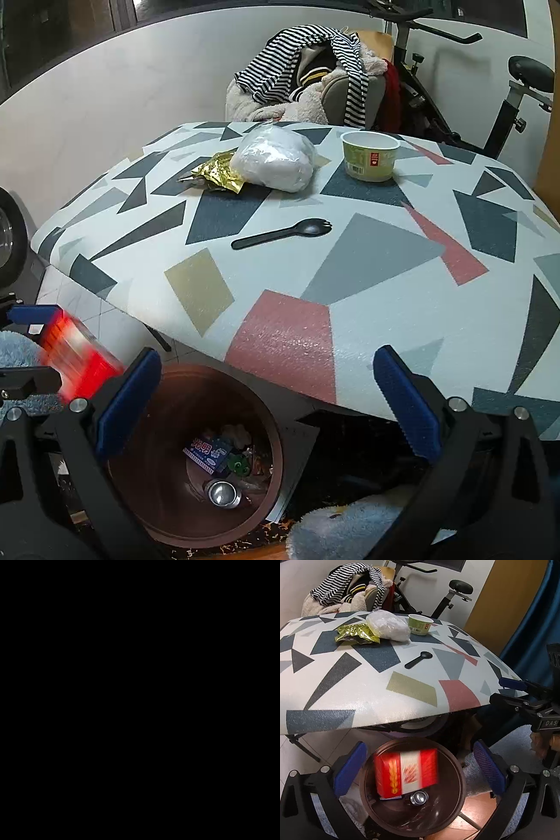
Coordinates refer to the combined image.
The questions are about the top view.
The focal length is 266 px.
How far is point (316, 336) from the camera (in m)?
0.184
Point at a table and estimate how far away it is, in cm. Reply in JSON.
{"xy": [376, 302], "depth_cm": 19.6}
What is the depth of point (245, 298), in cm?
21.7
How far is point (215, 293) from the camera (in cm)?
22.5
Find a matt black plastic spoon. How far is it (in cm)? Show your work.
Position in the image: (281, 235)
Edge pixels: (232, 241), (331, 224)
Size in pixels = √((331 - 232)² + (241 - 224)²) = 100 px
True size ≈ 10.4 cm
Depth = focal length × true size / size in pixels = 266 × 10.4 / 100 = 27.7 cm
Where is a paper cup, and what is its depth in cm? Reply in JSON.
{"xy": [370, 155], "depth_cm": 30.0}
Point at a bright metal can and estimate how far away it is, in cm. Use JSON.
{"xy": [221, 493], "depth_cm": 33.3}
